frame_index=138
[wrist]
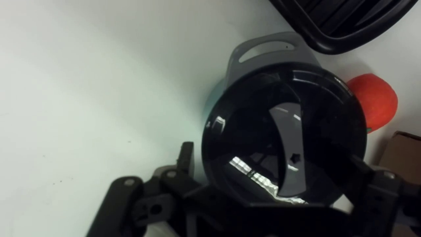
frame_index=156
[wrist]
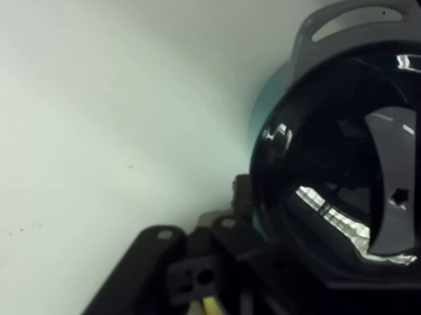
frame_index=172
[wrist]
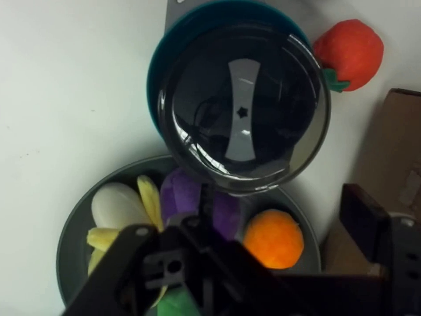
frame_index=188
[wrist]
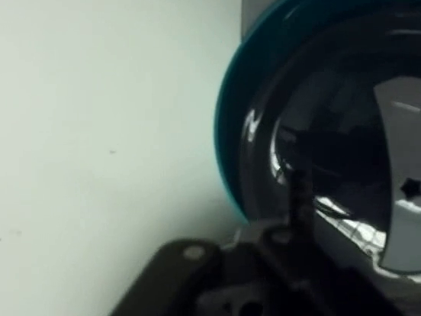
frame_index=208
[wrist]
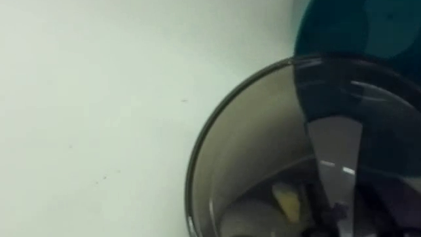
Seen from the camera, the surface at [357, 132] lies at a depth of 168 mm.
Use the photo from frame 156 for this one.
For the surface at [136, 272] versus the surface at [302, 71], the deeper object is the surface at [302, 71].
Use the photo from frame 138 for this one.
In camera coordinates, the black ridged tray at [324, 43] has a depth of 198 mm.
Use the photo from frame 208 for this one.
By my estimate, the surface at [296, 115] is 172 mm from the camera.
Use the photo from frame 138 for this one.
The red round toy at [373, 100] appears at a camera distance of 197 mm.
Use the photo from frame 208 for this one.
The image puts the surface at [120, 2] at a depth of 272 mm.
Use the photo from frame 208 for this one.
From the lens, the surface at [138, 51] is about 283 mm away.
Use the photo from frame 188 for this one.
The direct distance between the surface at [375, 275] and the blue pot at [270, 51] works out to 79 mm.
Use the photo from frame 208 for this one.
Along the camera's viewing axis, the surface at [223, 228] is 180 mm out.
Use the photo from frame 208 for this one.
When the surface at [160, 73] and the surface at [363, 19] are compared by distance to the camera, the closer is the surface at [363, 19].
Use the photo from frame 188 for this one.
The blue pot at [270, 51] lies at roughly 173 mm from the camera.
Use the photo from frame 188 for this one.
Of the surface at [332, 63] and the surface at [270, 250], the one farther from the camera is the surface at [332, 63].
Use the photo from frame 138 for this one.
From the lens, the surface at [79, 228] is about 247 mm away.
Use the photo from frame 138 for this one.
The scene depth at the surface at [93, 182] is 239 mm.
